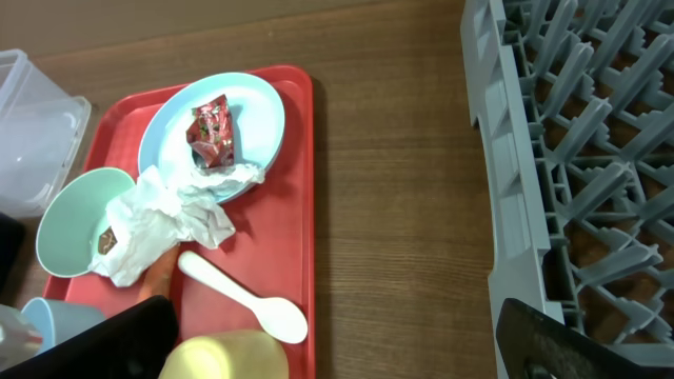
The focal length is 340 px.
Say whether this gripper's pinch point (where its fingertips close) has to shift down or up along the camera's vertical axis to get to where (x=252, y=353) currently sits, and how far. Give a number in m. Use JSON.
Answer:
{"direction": "down", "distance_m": 0.087}

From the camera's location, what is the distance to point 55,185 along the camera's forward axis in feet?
1.448

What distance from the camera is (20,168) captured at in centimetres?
40.5

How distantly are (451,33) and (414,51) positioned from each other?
5.0 centimetres

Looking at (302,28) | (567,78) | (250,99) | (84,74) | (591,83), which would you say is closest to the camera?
(567,78)

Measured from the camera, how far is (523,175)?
215 mm

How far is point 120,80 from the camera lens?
511 millimetres

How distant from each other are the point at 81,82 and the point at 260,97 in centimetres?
33.5

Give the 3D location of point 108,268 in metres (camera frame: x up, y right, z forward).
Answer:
(-0.073, -0.203, 0.306)

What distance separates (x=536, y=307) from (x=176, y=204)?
0.994 feet

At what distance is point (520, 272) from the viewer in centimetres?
21.6

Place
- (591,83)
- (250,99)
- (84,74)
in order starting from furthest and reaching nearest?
(84,74) → (250,99) → (591,83)

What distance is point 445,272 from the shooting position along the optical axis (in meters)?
0.297

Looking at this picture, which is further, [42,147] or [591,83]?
[42,147]

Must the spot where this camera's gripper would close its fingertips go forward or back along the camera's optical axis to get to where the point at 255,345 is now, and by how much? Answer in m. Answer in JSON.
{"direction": "forward", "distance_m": 0.169}

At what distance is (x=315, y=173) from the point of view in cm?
36.7

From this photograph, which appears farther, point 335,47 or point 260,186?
point 335,47

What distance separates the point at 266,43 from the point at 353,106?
0.580 ft

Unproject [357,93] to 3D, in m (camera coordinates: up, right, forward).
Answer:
(0.112, 0.028, 0.401)

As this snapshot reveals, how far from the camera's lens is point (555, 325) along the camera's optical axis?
0.074 m

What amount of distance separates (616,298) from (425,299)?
5.31 inches

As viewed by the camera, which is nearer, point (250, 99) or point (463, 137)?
point (463, 137)

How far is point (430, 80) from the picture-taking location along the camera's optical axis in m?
0.386

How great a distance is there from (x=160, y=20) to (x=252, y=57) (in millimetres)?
167

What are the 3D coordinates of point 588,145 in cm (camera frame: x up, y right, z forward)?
(3.9, 22.9, 30.4)

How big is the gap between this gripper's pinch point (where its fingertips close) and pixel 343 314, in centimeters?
21.9

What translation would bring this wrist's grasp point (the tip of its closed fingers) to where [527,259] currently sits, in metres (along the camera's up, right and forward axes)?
(-0.008, 0.118, 0.112)
